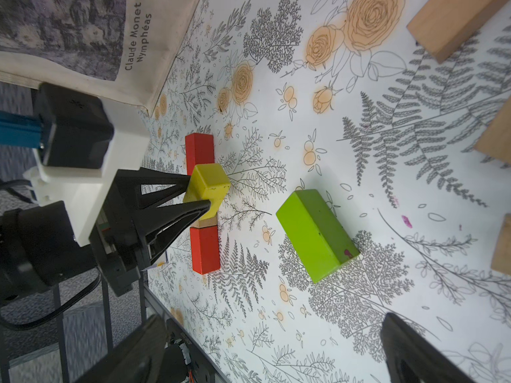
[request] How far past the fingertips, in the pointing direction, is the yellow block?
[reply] 150 millimetres
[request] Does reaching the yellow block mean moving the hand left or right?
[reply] left
